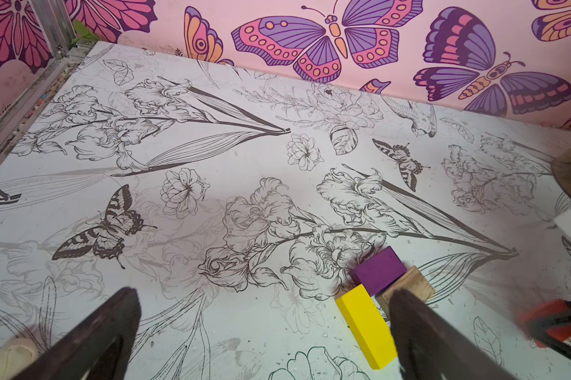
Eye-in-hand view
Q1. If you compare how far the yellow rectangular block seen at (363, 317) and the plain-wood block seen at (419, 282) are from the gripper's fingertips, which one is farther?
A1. The plain-wood block

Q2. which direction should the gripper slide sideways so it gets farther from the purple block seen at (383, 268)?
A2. Left

